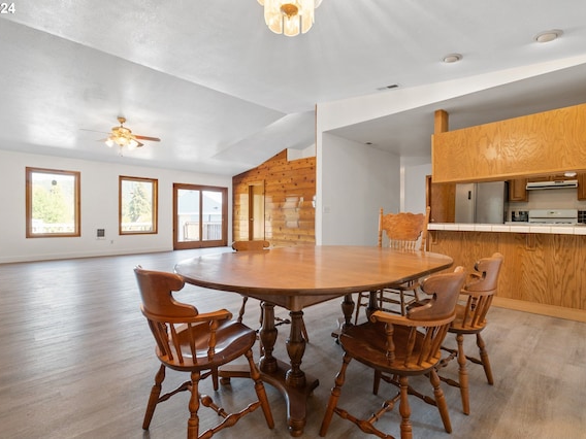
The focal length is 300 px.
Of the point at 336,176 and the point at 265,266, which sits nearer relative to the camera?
the point at 265,266

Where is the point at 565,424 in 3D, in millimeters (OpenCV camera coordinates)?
(1337, 1003, 1448)

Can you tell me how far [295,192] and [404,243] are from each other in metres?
4.68

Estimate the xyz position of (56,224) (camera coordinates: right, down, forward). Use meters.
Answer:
(-5.50, 0.11, 7.09)

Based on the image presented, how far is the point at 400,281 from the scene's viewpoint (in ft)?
4.27

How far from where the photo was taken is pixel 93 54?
3.69 meters

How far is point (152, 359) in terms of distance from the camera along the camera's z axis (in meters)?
2.16

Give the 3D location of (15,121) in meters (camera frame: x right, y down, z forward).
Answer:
(-4.74, -1.69, 5.23)

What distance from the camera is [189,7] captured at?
7.62 feet

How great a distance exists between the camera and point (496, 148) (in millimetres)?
3341

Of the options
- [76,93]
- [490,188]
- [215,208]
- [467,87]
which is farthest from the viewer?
[215,208]

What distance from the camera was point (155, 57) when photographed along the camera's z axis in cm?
311

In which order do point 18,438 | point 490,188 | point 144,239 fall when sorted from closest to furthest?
1. point 18,438
2. point 490,188
3. point 144,239

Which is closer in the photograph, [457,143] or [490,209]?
[457,143]

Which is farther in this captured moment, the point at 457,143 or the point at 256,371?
the point at 457,143

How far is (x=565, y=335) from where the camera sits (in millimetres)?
2550

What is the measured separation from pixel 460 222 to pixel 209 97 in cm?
532

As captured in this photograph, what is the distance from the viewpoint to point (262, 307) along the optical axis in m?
2.04

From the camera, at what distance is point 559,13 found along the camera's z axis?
2.20 metres

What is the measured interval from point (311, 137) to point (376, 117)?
3.35m

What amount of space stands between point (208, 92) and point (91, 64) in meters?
1.59

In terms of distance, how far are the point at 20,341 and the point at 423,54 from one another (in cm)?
437

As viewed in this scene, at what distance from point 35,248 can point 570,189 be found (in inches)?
419
